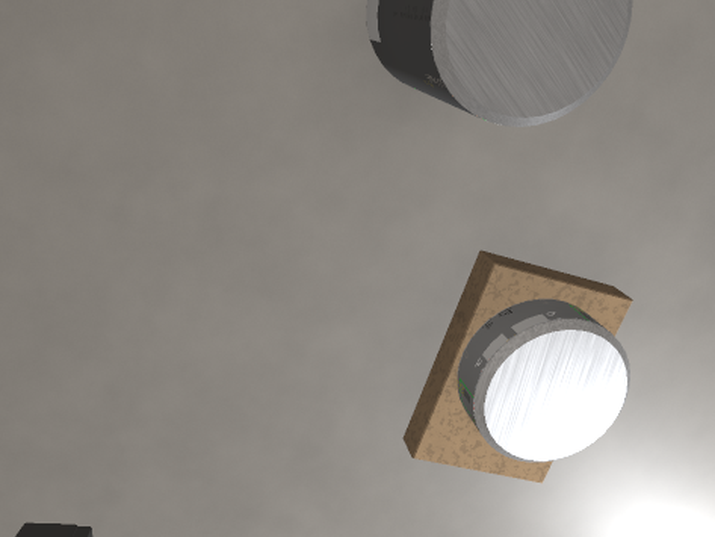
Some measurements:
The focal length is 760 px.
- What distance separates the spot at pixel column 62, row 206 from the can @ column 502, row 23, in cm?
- 22.4cm.
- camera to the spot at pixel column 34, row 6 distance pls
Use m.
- 0.334m.
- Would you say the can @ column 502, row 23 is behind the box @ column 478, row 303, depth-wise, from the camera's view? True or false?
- False.
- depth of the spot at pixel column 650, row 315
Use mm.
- 462mm.
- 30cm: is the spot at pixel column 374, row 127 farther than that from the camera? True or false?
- True.
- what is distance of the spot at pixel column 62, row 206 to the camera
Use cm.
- 36.6cm.
